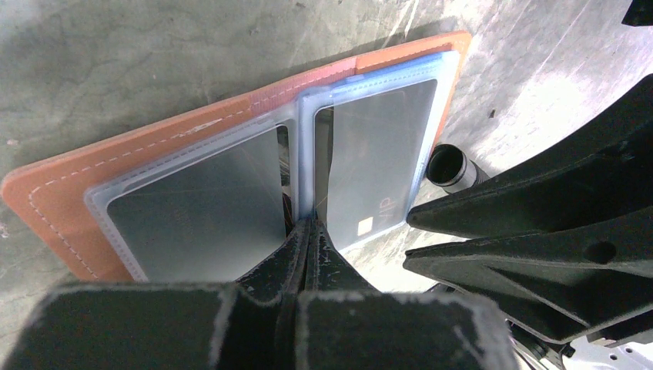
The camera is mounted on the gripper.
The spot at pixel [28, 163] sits 2.9 in from the camera.
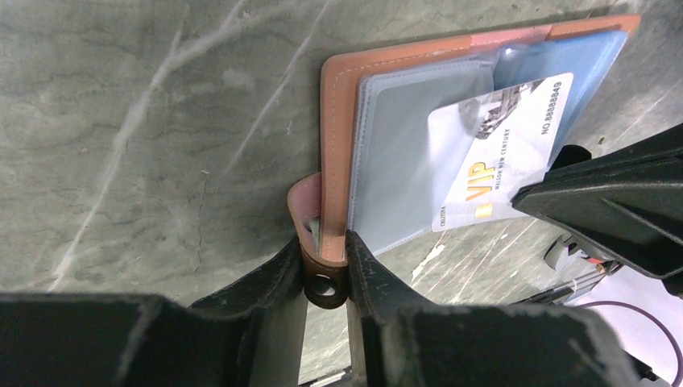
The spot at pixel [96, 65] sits 3.0 in from the camera.
